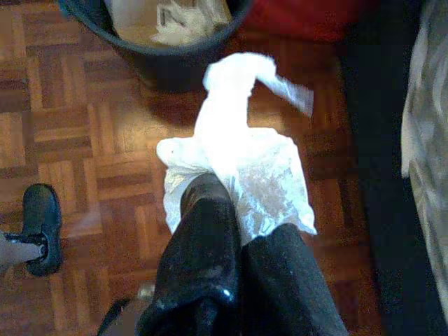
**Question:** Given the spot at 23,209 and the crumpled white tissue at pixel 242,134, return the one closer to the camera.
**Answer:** crumpled white tissue at pixel 242,134

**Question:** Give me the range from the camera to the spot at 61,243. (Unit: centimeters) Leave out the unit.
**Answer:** 64.5

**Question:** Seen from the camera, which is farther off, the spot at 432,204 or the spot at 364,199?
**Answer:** spot at 364,199

